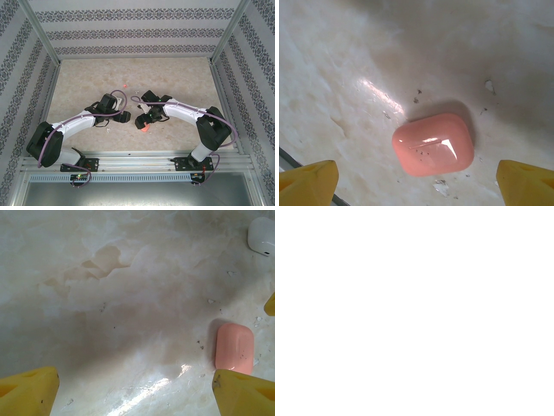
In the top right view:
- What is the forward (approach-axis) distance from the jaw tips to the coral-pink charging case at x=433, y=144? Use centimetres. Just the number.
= 2.6
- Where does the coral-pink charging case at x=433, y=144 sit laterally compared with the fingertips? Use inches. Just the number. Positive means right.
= 0.4
